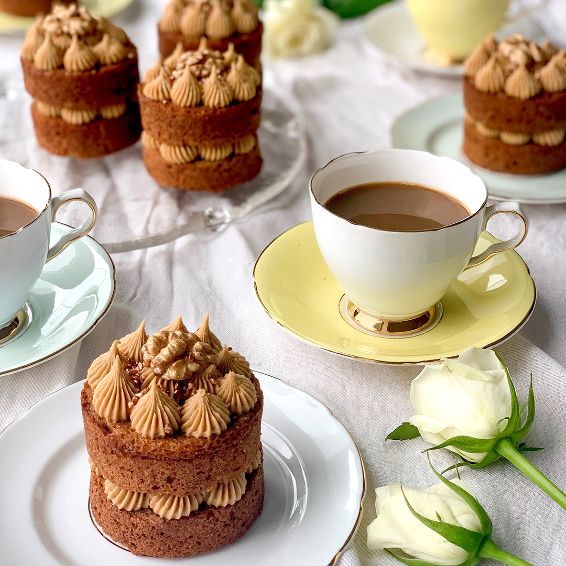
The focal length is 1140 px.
### Give me the longest visible dimension of the cake layer seen at x=171, y=452. No need to be exact.
65 mm

### Give me the longest visible dimension of the yellow saucer seen at x=326, y=328. No need to be exact.
137 mm

### Tell me if the mini layer cake seen at x=172, y=442 would slide into a 41 mm opening without touching the sides.
no

### How wide is the white teacup seen at x=402, y=254, so I know how far to open the claw? No need to be exact.
88 mm

### Does the buttercream swirl seen at x=113, y=393 surpass 32 mm in width?
no

